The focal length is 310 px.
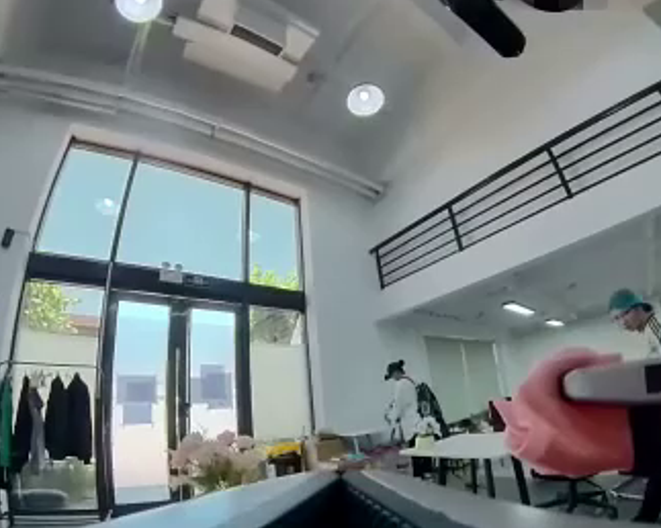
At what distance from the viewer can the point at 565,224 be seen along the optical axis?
9.935 ft

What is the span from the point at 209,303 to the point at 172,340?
0.687 metres

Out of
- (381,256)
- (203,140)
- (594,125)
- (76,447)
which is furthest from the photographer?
(381,256)

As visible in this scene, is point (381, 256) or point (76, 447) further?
point (381, 256)

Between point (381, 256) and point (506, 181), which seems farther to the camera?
point (381, 256)

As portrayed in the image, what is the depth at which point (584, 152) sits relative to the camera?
124.58 inches

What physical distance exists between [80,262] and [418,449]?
152.94 inches

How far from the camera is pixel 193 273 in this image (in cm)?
381.7

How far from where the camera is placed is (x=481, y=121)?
4498 mm

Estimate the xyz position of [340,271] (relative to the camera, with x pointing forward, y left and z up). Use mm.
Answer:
(5064, -165, -112)

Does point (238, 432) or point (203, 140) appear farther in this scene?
point (203, 140)

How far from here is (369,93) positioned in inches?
170.19

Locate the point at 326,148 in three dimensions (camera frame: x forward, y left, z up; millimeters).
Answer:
(5845, 82, 2213)

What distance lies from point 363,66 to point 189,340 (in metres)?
5.040

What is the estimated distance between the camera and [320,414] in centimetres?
383.0

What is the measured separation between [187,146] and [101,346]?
116.20 inches

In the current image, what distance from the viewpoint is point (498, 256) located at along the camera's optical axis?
3.656 meters

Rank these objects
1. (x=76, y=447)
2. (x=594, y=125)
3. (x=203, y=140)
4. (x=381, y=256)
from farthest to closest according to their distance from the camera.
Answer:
(x=381, y=256) > (x=203, y=140) > (x=594, y=125) > (x=76, y=447)

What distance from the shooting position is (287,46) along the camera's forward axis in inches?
149.74

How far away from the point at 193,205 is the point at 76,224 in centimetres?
161.1

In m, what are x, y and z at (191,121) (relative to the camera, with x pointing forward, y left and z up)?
(4.119, 1.950, 2.068)

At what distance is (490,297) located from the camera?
16.435 ft

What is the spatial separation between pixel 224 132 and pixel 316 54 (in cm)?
194.7
